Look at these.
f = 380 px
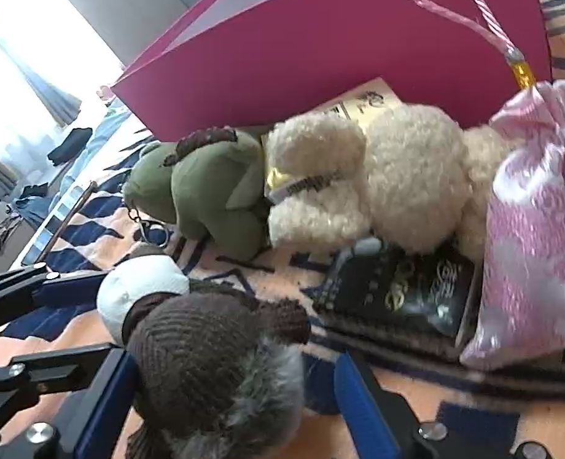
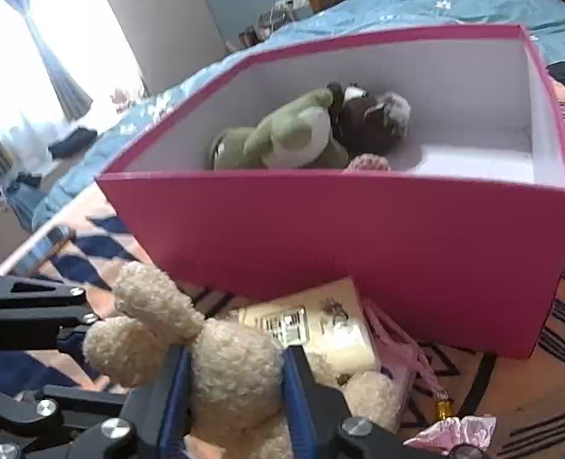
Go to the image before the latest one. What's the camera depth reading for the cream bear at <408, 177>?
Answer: 121 mm
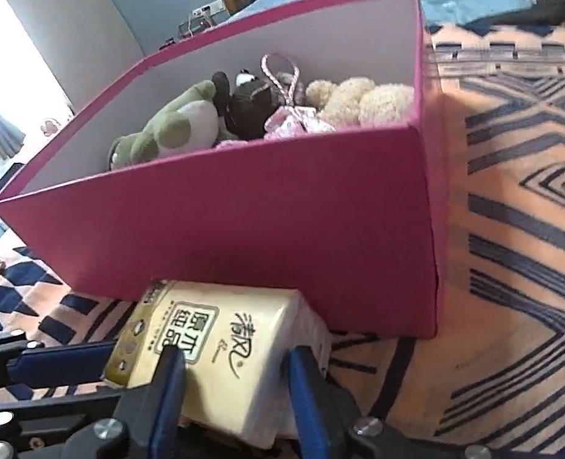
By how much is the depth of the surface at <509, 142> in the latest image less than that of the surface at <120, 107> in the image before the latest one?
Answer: 2132 mm
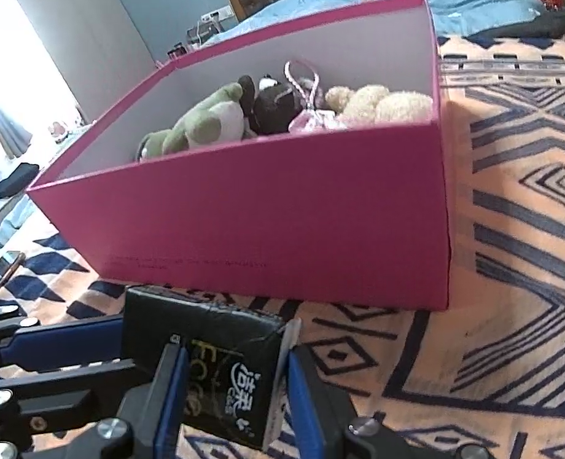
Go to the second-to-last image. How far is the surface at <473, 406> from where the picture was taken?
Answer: 126 mm
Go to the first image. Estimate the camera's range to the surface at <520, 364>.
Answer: 111 mm
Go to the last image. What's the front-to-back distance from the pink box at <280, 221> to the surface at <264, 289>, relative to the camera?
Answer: 50 mm
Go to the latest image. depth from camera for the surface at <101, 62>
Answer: 2316 mm
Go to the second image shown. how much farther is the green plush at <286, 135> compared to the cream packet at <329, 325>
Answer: 112 mm
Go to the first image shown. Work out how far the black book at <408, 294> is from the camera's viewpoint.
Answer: 136 mm
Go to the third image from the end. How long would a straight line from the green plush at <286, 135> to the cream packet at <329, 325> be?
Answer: 158 mm
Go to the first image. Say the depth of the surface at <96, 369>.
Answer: 131 mm
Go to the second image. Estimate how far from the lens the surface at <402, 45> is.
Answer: 297 mm
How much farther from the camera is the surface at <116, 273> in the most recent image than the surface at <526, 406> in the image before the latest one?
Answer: 173 mm
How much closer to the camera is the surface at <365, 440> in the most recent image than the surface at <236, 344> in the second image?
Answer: 37 mm
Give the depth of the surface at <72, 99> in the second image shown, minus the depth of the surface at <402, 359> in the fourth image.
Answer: 1963 mm
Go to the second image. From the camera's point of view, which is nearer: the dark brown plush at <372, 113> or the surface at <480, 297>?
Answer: The surface at <480, 297>
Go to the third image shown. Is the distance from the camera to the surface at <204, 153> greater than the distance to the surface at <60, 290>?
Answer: No
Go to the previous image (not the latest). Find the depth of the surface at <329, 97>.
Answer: 285 mm
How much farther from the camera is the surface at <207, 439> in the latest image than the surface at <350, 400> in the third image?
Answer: 80 mm
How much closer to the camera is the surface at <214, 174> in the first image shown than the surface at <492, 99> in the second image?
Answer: 84 mm
